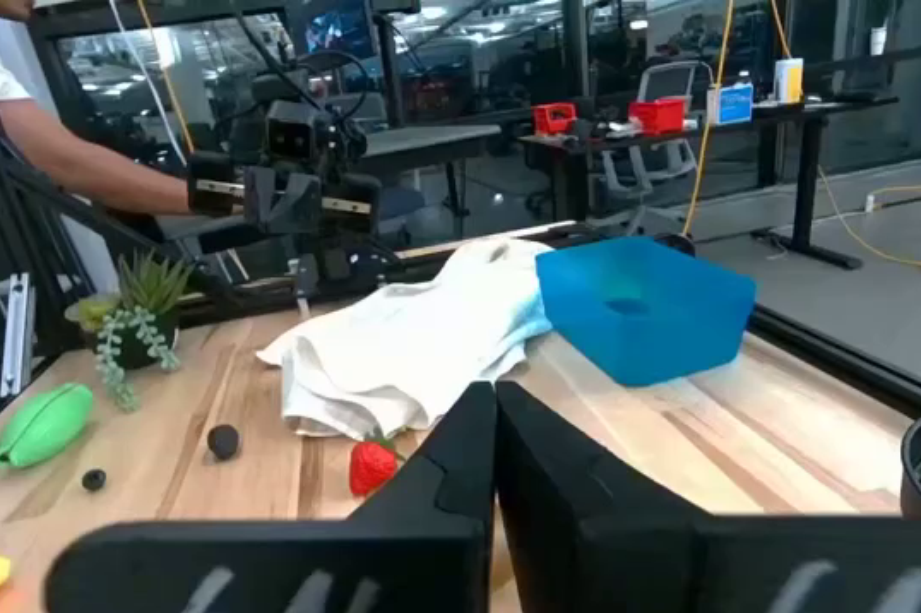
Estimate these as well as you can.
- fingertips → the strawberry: 10.9 in
